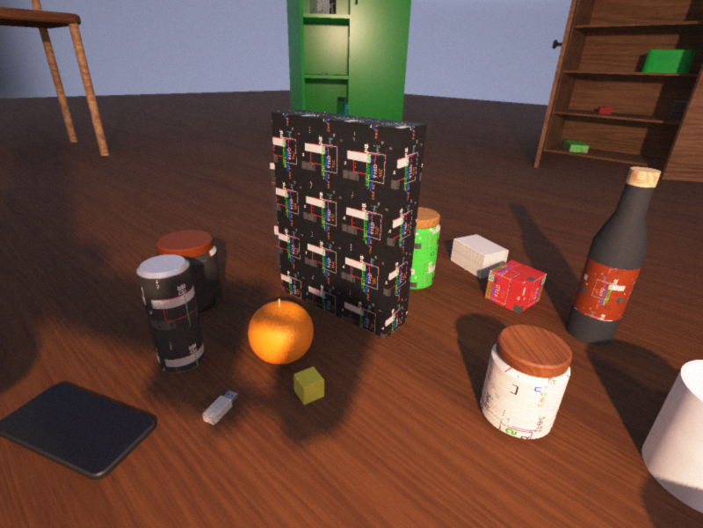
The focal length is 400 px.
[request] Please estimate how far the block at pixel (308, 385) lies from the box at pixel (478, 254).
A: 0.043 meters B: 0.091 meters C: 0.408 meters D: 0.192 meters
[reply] C: 0.408 meters
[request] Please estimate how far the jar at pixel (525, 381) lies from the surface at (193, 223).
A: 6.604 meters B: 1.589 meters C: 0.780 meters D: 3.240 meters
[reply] C: 0.780 meters
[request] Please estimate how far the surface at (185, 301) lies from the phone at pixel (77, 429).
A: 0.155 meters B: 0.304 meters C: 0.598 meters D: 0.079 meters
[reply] A: 0.155 meters
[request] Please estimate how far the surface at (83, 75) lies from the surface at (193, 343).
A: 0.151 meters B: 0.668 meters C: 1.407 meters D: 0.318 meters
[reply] C: 1.407 meters
